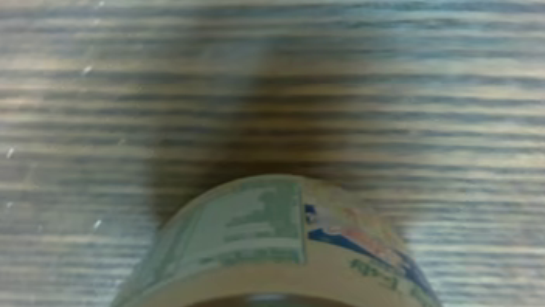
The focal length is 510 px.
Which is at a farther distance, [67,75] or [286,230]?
[67,75]

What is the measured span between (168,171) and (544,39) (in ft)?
0.300

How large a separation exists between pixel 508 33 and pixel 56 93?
0.341ft

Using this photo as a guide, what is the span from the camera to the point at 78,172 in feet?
0.402

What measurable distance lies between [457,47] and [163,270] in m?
0.079

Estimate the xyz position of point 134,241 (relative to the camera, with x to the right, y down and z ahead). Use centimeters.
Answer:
(-3.4, 2.2, 12.6)

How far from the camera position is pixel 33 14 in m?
0.115

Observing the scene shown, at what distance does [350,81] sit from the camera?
0.115m

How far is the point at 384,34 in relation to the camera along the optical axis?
0.369 feet

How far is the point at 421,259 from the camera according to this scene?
0.123m

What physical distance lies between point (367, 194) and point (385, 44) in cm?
3.5

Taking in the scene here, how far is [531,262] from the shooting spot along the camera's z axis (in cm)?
12.2

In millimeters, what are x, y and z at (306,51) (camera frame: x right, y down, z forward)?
(8, -23, 114)

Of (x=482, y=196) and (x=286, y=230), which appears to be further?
(x=482, y=196)

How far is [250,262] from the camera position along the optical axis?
0.075 metres

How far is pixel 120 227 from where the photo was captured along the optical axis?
125mm

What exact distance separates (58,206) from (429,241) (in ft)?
0.300

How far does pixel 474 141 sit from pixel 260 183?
5.1 cm

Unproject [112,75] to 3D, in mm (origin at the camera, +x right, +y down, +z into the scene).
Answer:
(-37, -18, 117)

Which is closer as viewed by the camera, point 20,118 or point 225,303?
point 225,303

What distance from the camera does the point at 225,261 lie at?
0.248ft
